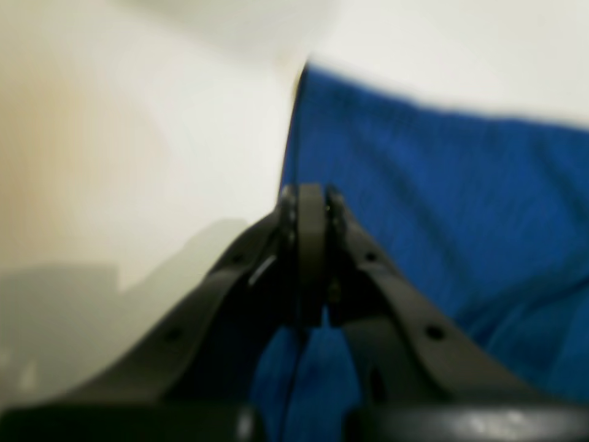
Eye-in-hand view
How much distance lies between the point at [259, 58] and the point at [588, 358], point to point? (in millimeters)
253 millimetres
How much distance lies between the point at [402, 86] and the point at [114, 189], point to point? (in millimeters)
155 millimetres
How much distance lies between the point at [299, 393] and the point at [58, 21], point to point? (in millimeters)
210 millimetres
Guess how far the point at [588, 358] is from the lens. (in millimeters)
188 millimetres
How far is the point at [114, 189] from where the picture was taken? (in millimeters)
159 millimetres
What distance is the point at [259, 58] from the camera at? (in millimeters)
168 millimetres
